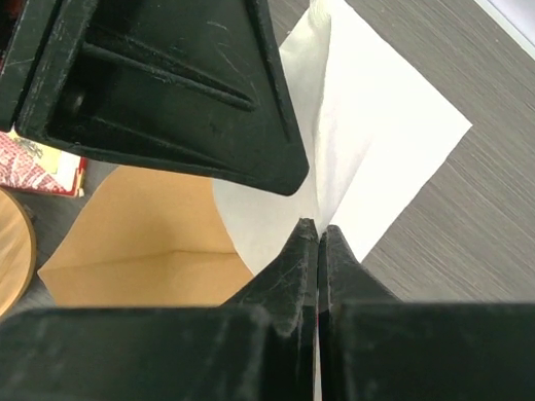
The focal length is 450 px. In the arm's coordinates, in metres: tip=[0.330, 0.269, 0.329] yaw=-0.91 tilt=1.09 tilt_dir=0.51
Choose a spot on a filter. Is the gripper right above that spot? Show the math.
Filter: at (381, 135)
Spot straight below the gripper: (234, 257)
Error right in the picture: about 0.020 m
Error up in the picture: about 0.034 m
Picture right, in the arm's axes = (cos(yaw), sin(yaw)) = (cos(-0.91), sin(-0.91)) = (0.614, -0.790)
Picture up, in the arm's axes = (-sin(yaw), cos(yaw)) = (0.790, 0.614)
Move = error right * picture right + error up * picture up = 0.020 * (0.614, -0.790) + 0.034 * (0.790, 0.614) = (0.039, 0.005) m
Target = tip + move = (0.330, 0.269) + (0.039, 0.005) = (0.369, 0.274) m
Length of the move = sqrt(0.039^2 + 0.005^2) = 0.039 m
Lined up (within 0.02 m)? 0.039 >= 0.02, so no
